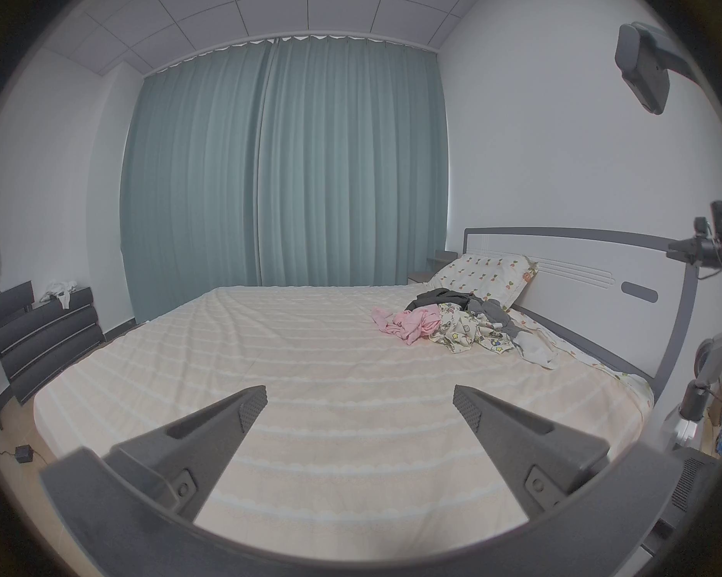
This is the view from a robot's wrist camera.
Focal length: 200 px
Measured in 3D, the distance from point (359, 193) to point (527, 310) is 1450 mm.
Measured in 3D, the distance from point (183, 357) to point (475, 347) is 974 mm.
Measured in 3D, the distance from point (519, 223) to point (308, 171) is 1537 mm.
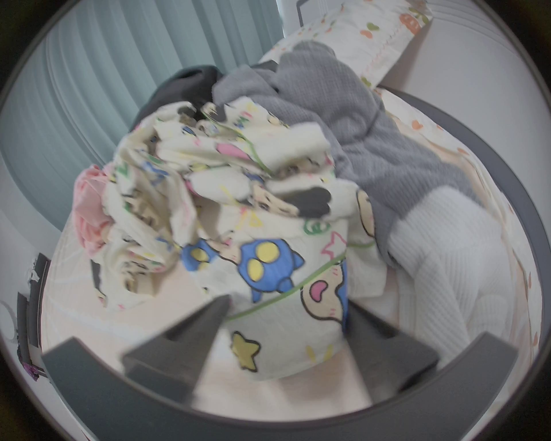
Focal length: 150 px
Measured in 3D, the distance from point (165, 192) to point (380, 251) is 156 mm.
Measured in 3D, the distance from point (326, 288) to point (173, 244) is 117 mm.
Measured in 3D, the distance from point (239, 249) to point (253, 268) is 16 mm.
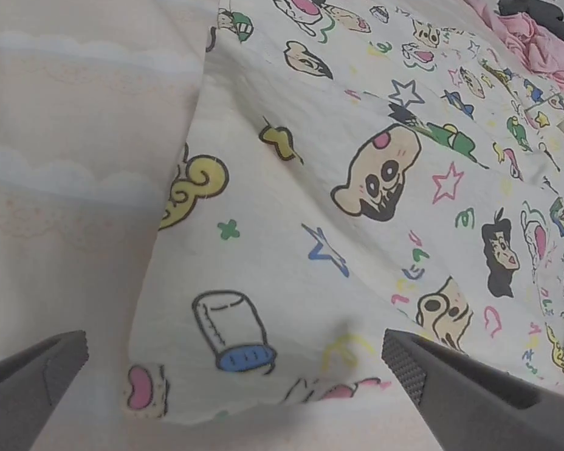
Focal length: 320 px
Measured in 3D, the distance from point (262, 404) to point (48, 130) is 138 mm.
Measured in 3D, the distance from point (487, 154) to point (329, 397) is 224 mm.
Measured in 3D, the distance from point (349, 222) to point (55, 380) is 126 mm.
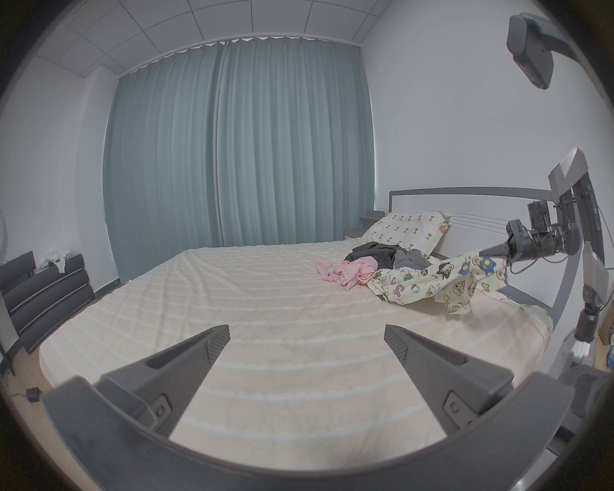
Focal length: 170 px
Measured in 3D, the distance from point (329, 157) to point (369, 237) is 931 mm.
Measured in 3D, the distance from point (213, 248) to point (345, 361) is 1422 mm.
Measured in 3D, the distance from point (360, 303) to point (372, 198) is 1567 mm.
